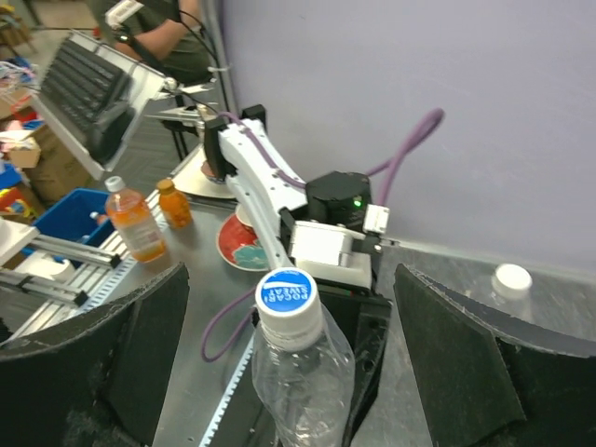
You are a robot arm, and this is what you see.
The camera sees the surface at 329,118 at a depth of 74 centimeters.
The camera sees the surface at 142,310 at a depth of 10 centimeters.
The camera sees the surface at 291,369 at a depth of 19 centimeters.
